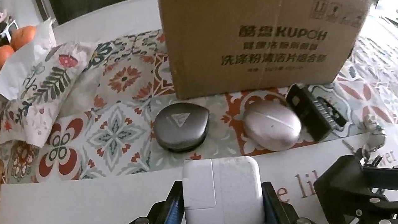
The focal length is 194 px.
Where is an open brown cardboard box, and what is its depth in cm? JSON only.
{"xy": [256, 28], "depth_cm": 15.2}
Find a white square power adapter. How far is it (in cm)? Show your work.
Pixel: (223, 201)
Opposite edges: (184, 199), (262, 193)
Span in pixels = √((262 - 184)² + (199 - 193)²) = 78 px
Actual span ≈ 4.2 cm
Depth = focal length × actual span / span in pixels = 194 × 4.2 / 78 = 10.4 cm
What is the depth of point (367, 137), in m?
0.211
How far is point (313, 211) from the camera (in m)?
0.165
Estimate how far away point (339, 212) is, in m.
0.118
